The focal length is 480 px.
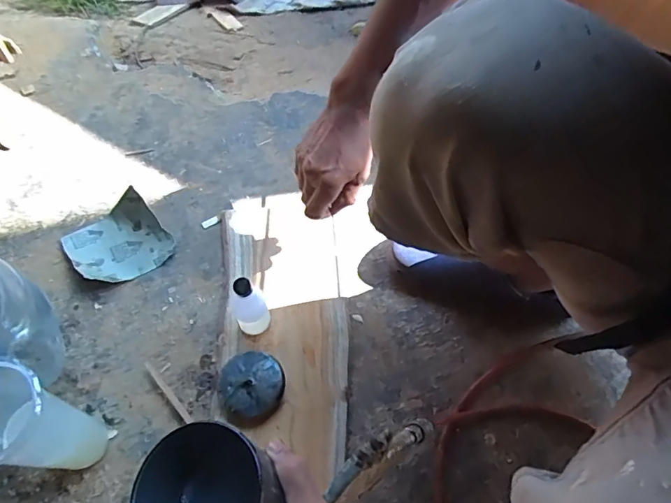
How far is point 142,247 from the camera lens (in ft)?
2.314

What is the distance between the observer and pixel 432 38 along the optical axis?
9.93 inches

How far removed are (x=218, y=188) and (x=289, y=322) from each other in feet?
0.840

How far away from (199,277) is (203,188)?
0.155 meters

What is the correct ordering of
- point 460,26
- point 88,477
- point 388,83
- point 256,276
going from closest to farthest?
point 460,26
point 388,83
point 88,477
point 256,276

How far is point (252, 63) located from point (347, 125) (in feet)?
1.873

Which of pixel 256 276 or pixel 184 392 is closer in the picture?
pixel 184 392

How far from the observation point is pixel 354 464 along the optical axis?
368mm

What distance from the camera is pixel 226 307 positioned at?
64.9 cm

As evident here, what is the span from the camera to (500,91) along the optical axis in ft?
0.727

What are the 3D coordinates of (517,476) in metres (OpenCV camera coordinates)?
(0.091, 0.113, 0.242)

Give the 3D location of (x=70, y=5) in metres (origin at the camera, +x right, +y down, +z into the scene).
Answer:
(-0.581, -0.540, 1.060)

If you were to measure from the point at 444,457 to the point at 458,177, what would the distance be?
1.380 ft

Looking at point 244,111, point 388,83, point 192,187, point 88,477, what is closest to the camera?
point 388,83

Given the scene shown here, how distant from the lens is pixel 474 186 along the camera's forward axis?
0.811ft

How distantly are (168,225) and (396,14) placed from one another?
43.7cm

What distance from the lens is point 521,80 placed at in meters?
0.220

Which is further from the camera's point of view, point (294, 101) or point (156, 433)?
point (294, 101)

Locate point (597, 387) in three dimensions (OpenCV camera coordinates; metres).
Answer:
(0.320, 0.166, 0.592)

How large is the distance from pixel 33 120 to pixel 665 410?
93.9cm

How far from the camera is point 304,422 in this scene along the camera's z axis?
0.570 m

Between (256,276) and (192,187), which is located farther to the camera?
(192,187)

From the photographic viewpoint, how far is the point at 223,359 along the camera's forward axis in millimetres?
618
